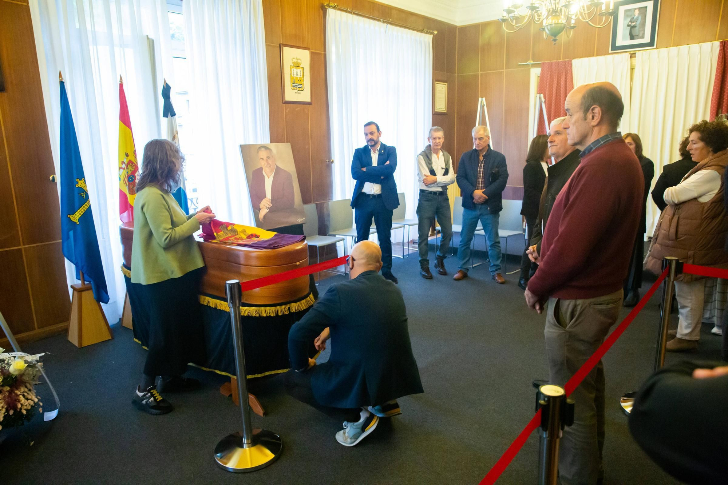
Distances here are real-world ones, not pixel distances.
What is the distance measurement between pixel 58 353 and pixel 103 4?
260 centimetres

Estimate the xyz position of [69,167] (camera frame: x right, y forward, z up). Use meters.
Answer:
(-2.06, 3.38, 0.52)

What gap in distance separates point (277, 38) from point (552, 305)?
425 centimetres

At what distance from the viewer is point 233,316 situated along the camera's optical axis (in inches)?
79.7

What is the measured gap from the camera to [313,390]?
2.25 m

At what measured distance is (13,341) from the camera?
9.55ft

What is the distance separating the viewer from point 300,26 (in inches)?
204

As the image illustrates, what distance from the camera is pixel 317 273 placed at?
5.37 meters

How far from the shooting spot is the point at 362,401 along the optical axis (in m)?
2.14

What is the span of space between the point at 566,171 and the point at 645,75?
420 centimetres

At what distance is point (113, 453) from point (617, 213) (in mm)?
2383

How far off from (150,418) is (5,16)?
283 cm

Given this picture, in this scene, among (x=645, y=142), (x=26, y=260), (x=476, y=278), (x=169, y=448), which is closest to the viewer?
(x=169, y=448)

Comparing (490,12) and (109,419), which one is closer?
(109,419)

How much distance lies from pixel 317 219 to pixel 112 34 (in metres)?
2.61

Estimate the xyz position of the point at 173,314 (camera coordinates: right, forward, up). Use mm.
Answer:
(-1016, 2580, -387)

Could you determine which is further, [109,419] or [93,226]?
[93,226]

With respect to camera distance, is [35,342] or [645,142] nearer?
[35,342]

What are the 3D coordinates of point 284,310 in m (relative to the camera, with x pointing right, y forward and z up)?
(-0.42, 2.55, -0.36)

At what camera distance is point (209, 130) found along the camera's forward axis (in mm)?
4492

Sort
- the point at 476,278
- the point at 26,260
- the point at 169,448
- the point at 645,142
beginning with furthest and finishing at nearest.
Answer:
the point at 645,142 > the point at 476,278 > the point at 26,260 > the point at 169,448

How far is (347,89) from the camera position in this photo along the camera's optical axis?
5750 mm

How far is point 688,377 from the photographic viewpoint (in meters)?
0.75
